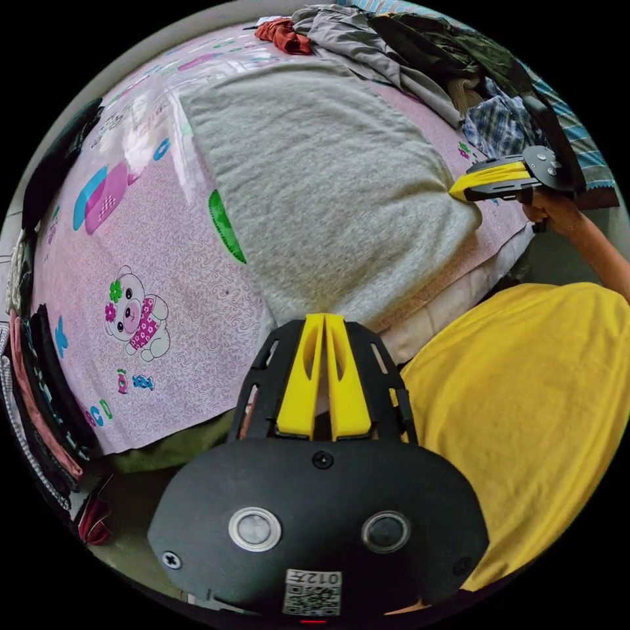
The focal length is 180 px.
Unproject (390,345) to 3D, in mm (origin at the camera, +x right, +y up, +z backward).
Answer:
(120, -38, -284)

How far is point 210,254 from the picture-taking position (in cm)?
22.2

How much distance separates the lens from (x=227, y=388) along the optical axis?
0.258m

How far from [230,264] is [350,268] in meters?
0.159

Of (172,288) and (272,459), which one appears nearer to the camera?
(272,459)

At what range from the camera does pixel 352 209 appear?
21.8 cm

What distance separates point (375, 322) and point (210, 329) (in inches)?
9.39

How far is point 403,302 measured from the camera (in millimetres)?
264

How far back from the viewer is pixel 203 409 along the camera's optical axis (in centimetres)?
25.7

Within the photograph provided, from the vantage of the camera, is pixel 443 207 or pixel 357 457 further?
pixel 443 207

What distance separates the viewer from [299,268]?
22.0 cm

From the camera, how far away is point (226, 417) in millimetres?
266

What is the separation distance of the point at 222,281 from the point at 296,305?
108 millimetres

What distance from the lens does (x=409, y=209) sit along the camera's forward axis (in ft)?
0.750

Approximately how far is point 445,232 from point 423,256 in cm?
7.0

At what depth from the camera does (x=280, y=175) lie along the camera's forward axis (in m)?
0.200

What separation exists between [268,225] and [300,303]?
4.21 inches

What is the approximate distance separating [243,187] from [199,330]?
0.696 feet

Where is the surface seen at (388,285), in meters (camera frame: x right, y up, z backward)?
(0.099, 0.051, -0.241)

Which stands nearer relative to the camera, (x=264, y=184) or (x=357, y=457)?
(x=357, y=457)

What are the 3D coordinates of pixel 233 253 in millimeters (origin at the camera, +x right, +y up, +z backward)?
(-111, 91, -224)
